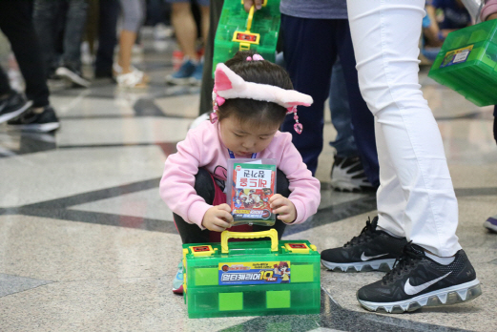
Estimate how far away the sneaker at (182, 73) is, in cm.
621.9
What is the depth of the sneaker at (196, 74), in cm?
627.3
